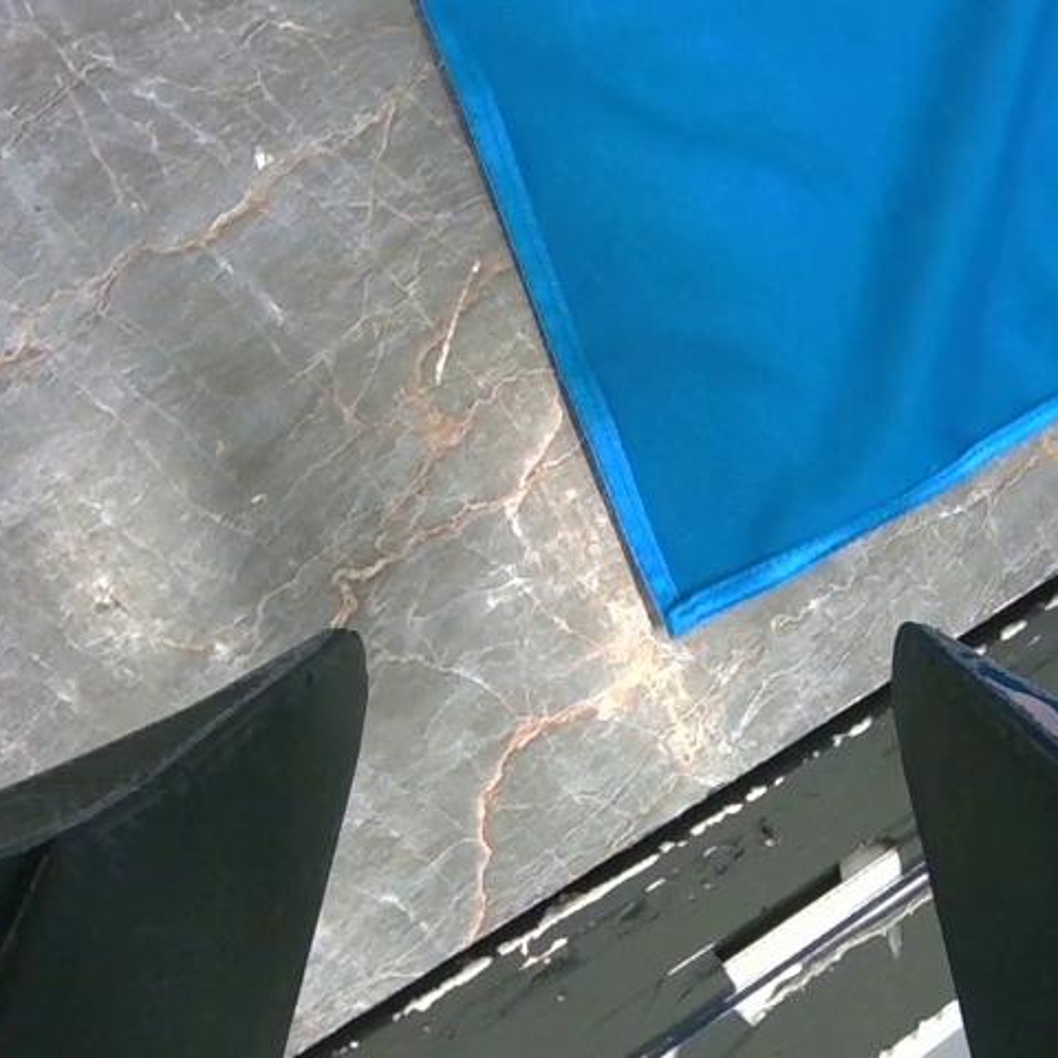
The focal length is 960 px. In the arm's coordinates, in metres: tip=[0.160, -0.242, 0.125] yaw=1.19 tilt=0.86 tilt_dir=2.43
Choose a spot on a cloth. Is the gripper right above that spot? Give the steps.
Cloth: pixel (878, 214)
Spot straight below the gripper: (472, 567)
Offset right in the image ≈ 0.124 m
Offset up in the image ≈ 0.102 m
Image right, in the arm's axes = (cos(yaw), sin(yaw)) = (cos(1.19), sin(1.19)) = (0.372, 0.928)
Image up, in the arm's axes = (-sin(yaw), cos(yaw)) = (-0.928, 0.372)
Move = offset right × image right + offset up × image up = 0.124 × (0.372, 0.928) + 0.102 × (-0.928, 0.372) = (-0.049, 0.153) m
New position = tip + move = (0.160, -0.242) + (-0.049, 0.153) = (0.111, -0.089) m
Distance to move = √((-0.049)² + 0.153²) = 0.161 m
Lined up (within 0.02 m)? 0.161 ≥ 0.02, so no
